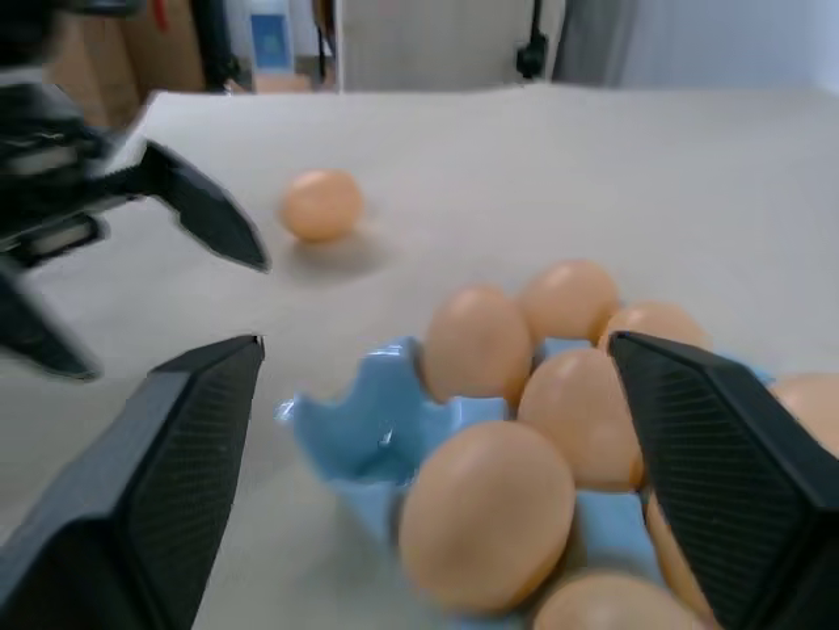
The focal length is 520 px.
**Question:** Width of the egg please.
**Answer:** Width-wise, the egg comes in at 1.7 inches.

